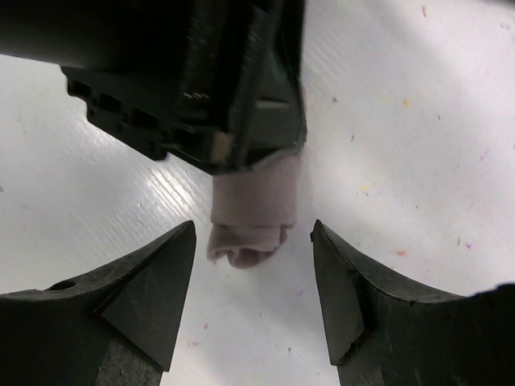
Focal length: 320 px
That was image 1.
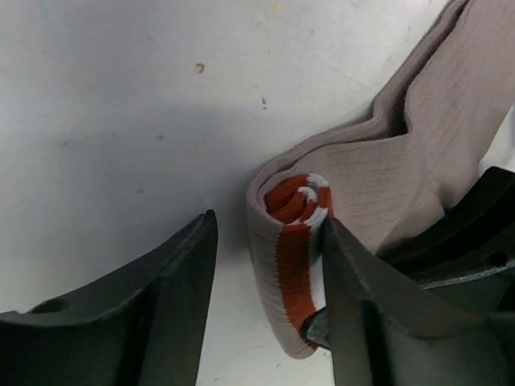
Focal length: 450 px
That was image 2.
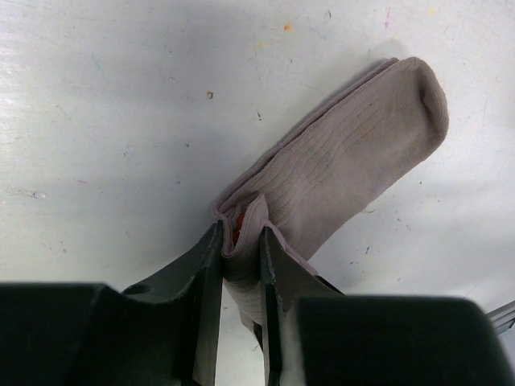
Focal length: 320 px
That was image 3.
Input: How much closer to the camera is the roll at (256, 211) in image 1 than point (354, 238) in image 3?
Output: 2.2 inches.
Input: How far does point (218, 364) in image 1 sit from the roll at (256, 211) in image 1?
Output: 4.5 inches.
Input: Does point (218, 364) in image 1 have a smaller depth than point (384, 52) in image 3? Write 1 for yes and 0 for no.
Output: 0
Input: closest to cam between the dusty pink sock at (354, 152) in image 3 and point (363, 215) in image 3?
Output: The dusty pink sock at (354, 152) in image 3.
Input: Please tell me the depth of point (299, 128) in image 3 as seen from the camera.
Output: 6.1 inches.
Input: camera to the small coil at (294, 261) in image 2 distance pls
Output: 5.8 inches.
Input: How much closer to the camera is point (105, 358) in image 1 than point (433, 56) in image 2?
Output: 4.2 inches.
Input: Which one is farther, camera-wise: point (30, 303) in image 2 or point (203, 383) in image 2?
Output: Point (203, 383) in image 2.
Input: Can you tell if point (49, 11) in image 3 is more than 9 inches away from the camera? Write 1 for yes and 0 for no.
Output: 0
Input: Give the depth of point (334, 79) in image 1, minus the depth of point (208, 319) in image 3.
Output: 4.3 inches.
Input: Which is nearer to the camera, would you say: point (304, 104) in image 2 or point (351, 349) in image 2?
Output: Point (351, 349) in image 2.
